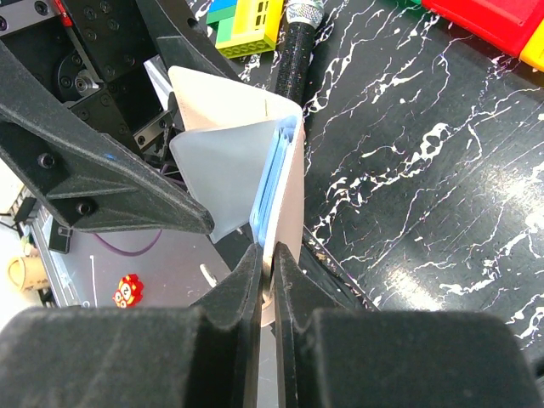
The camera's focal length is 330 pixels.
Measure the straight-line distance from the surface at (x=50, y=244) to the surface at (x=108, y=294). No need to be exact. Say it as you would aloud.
Twenty-four centimetres

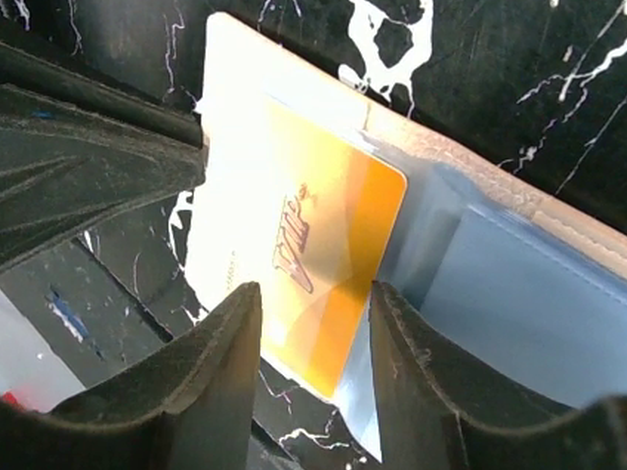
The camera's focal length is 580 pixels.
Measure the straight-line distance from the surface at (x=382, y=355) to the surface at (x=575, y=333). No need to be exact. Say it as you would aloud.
Four centimetres

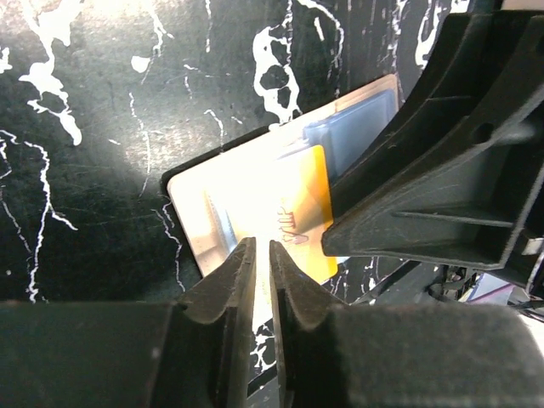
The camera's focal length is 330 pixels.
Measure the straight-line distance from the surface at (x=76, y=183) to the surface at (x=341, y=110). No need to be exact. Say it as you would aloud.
Fourteen centimetres

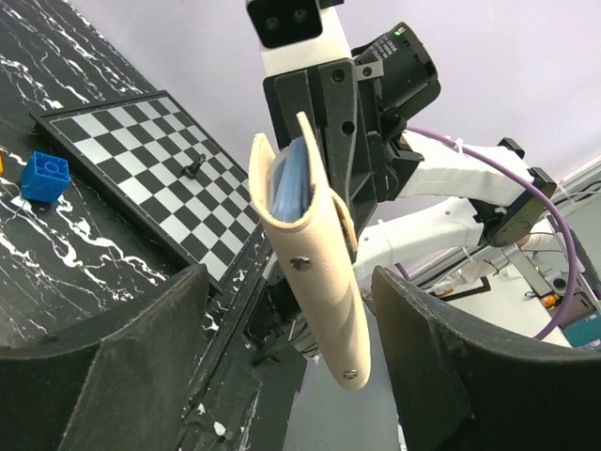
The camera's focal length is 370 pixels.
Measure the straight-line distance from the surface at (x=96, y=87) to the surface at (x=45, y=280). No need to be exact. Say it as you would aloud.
Thirty-seven centimetres

